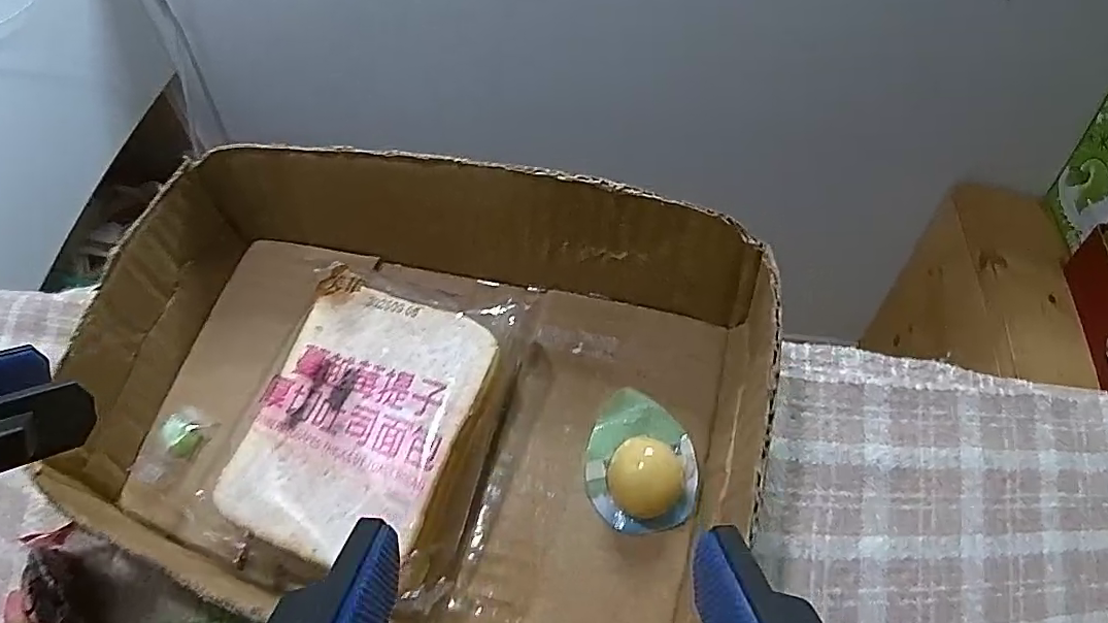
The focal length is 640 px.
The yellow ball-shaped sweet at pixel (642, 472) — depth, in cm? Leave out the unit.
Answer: 21.3
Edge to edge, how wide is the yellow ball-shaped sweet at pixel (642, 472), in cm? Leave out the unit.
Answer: 2.7
